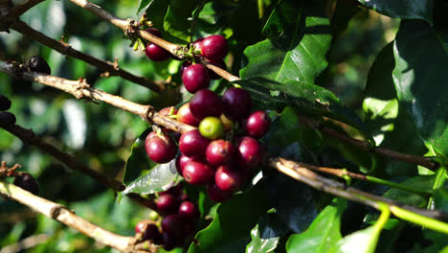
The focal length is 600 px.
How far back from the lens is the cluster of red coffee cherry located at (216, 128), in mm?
244 mm.

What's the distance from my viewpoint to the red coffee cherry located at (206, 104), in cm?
The depth is 24.7 cm.

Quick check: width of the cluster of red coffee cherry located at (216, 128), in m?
Something like 0.052 m.

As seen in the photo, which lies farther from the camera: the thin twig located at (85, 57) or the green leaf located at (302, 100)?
The thin twig lies farther out.

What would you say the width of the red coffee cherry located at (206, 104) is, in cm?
Close to 1.4 cm.

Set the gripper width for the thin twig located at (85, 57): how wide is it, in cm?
Around 0.4 cm across.

